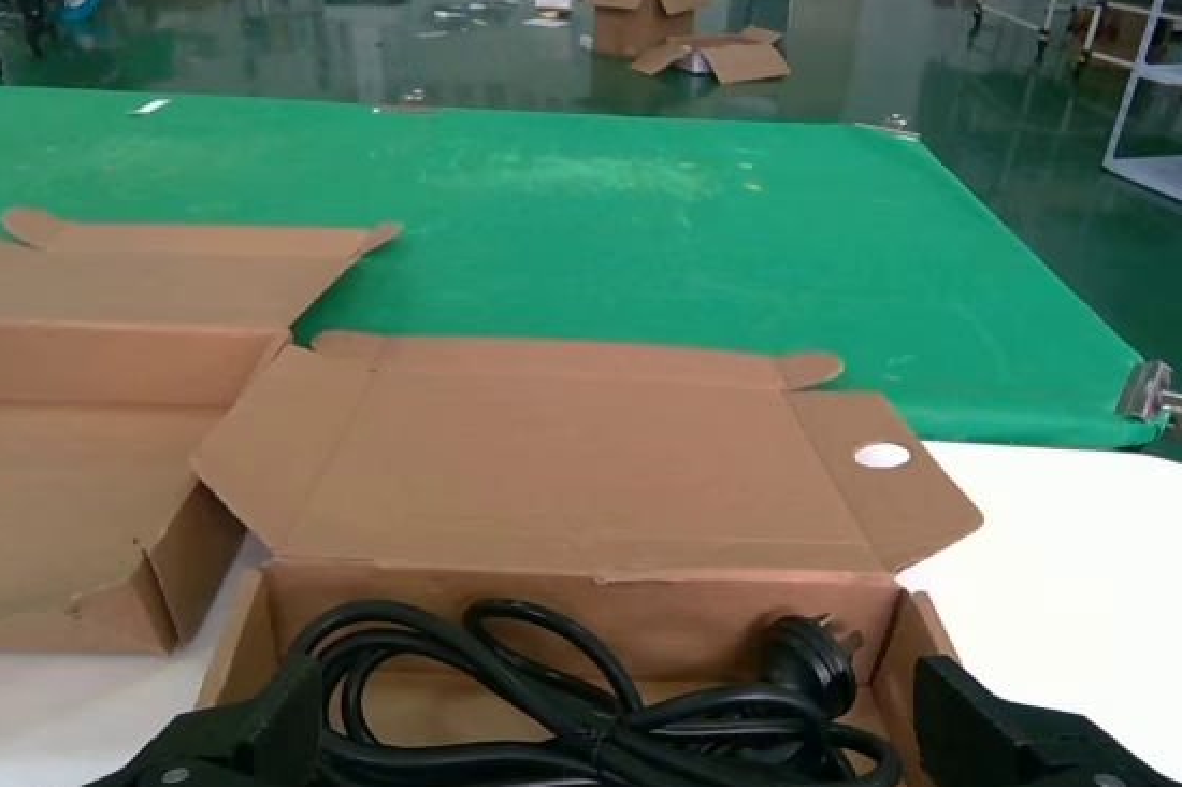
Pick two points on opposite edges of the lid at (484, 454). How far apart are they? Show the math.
True span ≈ 31.5 cm
Opposite edges: (206, 441), (946, 477)
Span in the image = √((946 − 206)² + (477 − 441)²) = 741 px
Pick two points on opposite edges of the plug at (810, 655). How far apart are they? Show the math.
True span ≈ 3.3 cm
Opposite edges: (768, 632), (856, 681)
Span in the image = √((856 − 768)² + (681 − 632)²) = 101 px
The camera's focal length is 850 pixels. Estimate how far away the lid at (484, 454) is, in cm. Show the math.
Depth = focal length × true span ÷ span in the image = 850 × 31.5 ÷ 741 = 36.1 cm
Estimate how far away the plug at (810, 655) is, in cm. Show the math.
Depth = focal length × true span ÷ span in the image = 850 × 3.3 ÷ 101 = 27.8 cm
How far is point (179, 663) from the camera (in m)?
0.331
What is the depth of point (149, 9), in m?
4.645
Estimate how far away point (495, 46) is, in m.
4.036
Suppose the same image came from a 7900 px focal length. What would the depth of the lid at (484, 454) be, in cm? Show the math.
Depth = focal length × true span ÷ span in the image = 7900 × 31.5 ÷ 741 = 335.8 cm
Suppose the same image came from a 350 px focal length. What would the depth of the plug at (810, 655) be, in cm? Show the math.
Depth = focal length × true span ÷ span in the image = 350 × 3.3 ÷ 101 = 11.4 cm
